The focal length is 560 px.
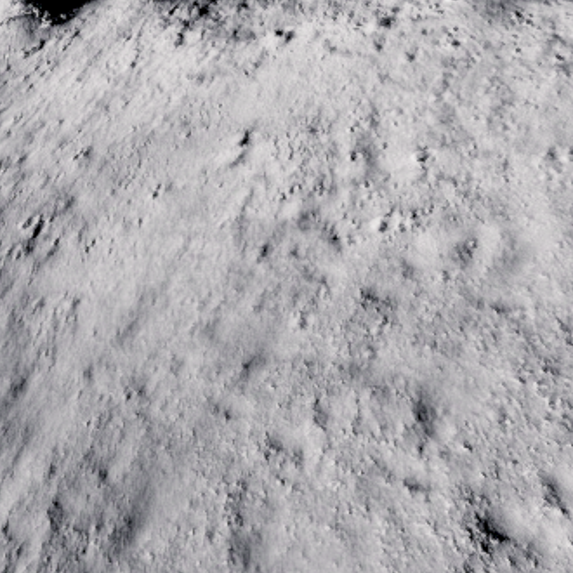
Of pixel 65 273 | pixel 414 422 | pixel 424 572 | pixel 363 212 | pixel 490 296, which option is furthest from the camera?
pixel 65 273

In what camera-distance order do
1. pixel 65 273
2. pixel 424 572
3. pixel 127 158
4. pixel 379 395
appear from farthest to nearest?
1. pixel 127 158
2. pixel 65 273
3. pixel 379 395
4. pixel 424 572

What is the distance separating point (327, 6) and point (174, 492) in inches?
909

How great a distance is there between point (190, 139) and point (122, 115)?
6.07 m

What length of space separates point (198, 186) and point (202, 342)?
728cm

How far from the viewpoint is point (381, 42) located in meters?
21.6

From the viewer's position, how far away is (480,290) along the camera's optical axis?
1181cm

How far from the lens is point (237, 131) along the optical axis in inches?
821

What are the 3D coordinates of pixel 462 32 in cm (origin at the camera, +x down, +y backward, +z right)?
(-824, -1979, 570)

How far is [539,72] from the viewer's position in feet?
54.1

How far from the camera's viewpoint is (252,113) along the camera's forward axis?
844 inches

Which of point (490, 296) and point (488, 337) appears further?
point (490, 296)

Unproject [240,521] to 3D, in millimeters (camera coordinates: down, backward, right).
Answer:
(4211, -9486, -829)

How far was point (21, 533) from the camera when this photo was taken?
10.5 meters

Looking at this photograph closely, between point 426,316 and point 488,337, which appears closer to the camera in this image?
point 488,337

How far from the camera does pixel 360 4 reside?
24.9 metres

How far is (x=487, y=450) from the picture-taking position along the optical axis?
30.1 feet

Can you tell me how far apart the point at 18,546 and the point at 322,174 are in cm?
1251

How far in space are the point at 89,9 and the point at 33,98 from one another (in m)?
15.2

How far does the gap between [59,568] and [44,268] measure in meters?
11.1

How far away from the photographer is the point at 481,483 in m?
8.79

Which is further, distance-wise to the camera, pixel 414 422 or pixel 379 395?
pixel 379 395

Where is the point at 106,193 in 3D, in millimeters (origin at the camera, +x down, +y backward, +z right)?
(-3380, -20673, -6745)
